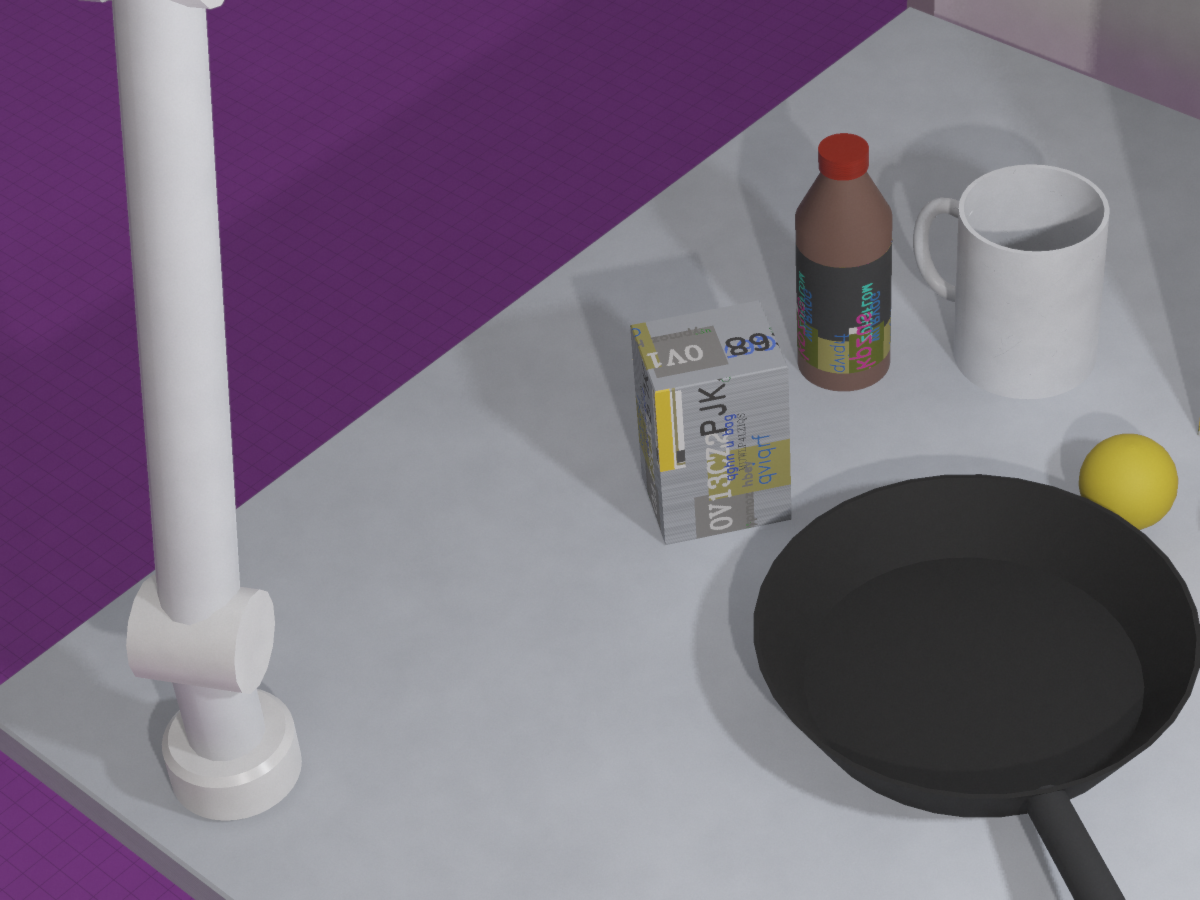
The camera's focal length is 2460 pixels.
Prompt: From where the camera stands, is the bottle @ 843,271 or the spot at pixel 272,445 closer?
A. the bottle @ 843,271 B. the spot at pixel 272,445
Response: A. the bottle @ 843,271

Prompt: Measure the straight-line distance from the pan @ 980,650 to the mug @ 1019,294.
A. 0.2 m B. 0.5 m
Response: A. 0.2 m

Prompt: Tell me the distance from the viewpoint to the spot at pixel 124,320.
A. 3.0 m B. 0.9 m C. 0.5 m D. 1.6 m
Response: A. 3.0 m

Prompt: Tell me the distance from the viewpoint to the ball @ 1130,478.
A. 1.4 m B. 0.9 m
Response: A. 1.4 m

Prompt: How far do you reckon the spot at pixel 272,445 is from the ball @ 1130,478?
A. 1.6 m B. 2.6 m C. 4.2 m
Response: A. 1.6 m

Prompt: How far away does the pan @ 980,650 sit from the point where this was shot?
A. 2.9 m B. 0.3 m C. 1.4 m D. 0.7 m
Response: C. 1.4 m

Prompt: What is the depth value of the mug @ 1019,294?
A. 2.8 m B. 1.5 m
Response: B. 1.5 m

